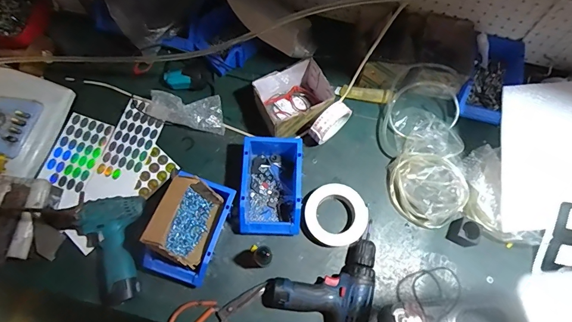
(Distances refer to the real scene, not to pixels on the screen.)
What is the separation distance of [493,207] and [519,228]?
0.199 feet

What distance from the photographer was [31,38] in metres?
0.809

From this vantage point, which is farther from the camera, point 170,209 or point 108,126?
point 108,126

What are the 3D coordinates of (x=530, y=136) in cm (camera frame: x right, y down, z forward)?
(45.6, -4.5, 69.9)

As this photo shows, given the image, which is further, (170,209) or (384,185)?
(384,185)

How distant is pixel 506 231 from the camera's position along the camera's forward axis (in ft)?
2.357

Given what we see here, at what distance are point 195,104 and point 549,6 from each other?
0.727 meters

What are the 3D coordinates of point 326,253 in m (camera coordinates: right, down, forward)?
(0.081, 0.182, 0.740)

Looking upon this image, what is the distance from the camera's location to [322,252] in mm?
741

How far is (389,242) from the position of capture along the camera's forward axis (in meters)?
0.749

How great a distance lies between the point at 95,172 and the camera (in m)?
0.779

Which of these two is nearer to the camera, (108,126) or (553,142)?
(553,142)

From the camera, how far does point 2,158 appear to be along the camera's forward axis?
711mm

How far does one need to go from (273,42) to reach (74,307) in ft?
3.724

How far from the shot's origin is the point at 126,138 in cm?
80.6

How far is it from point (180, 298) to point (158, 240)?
166mm

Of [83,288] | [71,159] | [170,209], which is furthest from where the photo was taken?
[71,159]

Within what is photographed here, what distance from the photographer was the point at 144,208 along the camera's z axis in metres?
0.721

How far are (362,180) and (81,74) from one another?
25.59 inches

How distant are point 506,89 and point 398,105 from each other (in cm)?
20.8

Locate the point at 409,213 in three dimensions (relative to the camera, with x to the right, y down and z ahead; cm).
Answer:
(25.4, 10.8, 76.9)

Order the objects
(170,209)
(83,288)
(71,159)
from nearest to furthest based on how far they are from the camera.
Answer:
(170,209) → (83,288) → (71,159)

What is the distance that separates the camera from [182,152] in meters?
0.798
